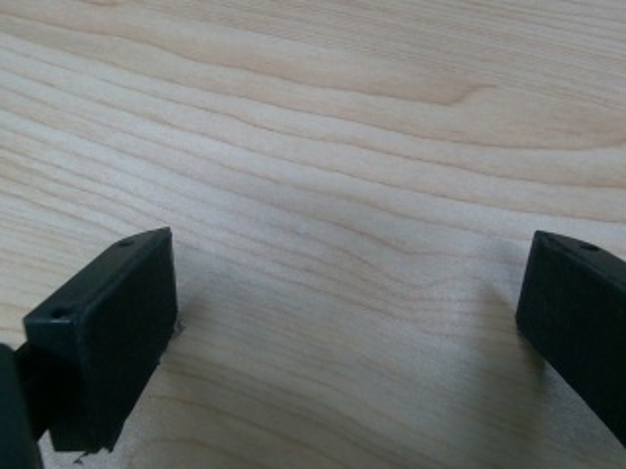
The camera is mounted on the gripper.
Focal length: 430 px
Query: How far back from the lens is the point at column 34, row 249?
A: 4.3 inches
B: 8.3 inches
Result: A
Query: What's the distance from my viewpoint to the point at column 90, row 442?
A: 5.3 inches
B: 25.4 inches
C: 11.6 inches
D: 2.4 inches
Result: D
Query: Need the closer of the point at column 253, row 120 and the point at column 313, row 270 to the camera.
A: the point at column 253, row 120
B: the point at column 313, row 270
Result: B
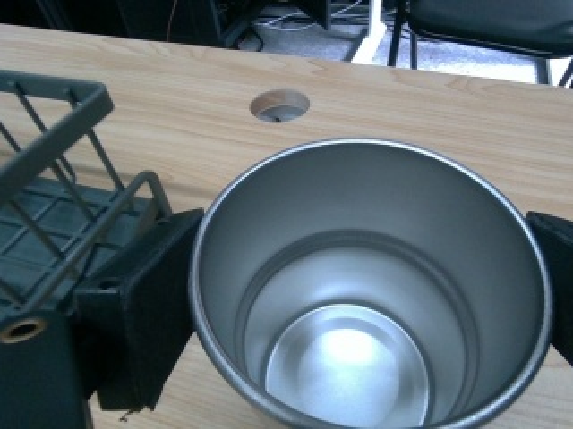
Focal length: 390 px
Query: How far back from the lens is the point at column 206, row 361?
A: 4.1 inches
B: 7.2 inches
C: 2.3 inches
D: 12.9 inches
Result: B
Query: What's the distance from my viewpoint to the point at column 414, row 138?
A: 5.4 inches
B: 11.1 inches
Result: B
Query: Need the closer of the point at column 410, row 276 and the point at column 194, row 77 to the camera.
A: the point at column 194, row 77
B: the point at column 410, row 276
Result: B
